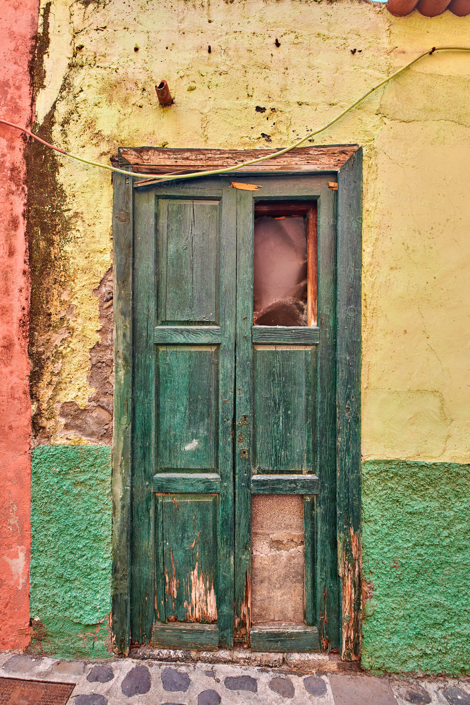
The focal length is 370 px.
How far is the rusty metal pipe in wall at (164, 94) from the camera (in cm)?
186.8
